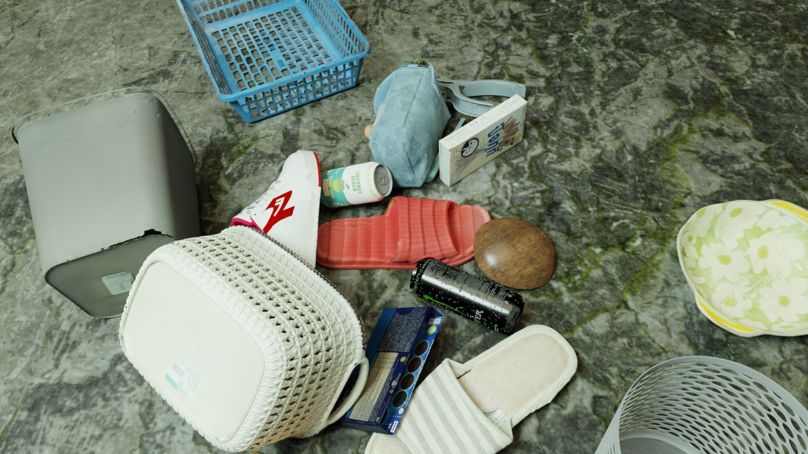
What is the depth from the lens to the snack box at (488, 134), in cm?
85.0
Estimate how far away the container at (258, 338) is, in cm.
60.9
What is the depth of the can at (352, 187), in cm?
80.9
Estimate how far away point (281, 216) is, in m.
0.724
